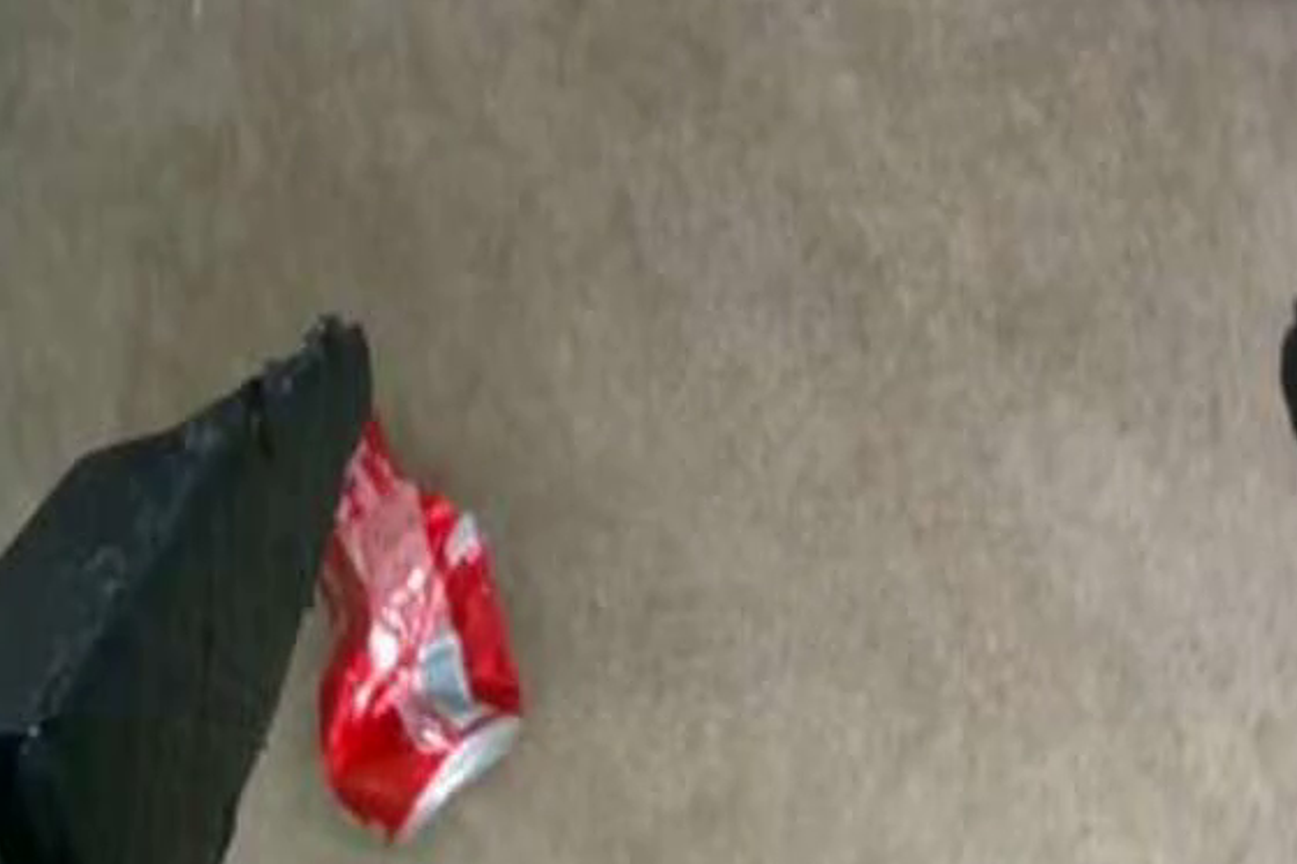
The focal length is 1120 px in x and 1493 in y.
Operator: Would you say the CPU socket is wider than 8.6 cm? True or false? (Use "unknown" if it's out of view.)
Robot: unknown
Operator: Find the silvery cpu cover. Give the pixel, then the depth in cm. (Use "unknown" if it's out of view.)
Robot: unknown
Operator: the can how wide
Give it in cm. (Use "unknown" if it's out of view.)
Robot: 6.4 cm
